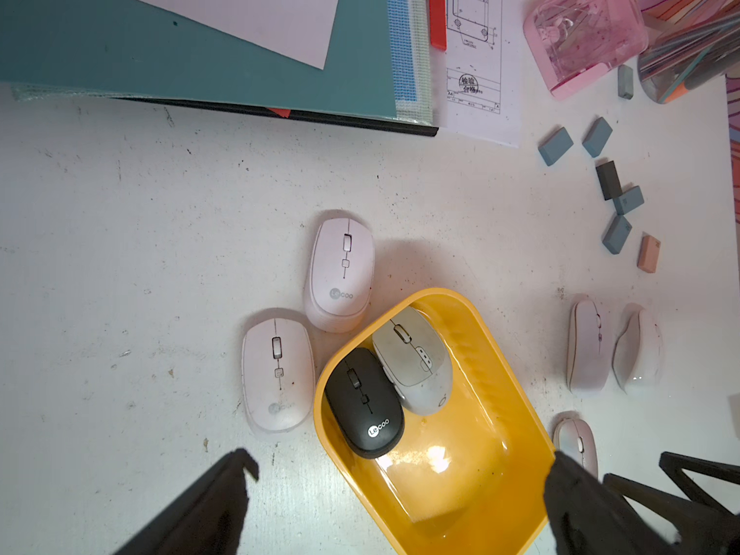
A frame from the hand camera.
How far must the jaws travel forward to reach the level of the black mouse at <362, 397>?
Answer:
About 16 centimetres along the axis.
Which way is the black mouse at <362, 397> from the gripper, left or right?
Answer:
Left for the black mouse at <362, 397>.
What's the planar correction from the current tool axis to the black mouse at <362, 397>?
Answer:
The gripper should go 3 centimetres to the left and 13 centimetres down.
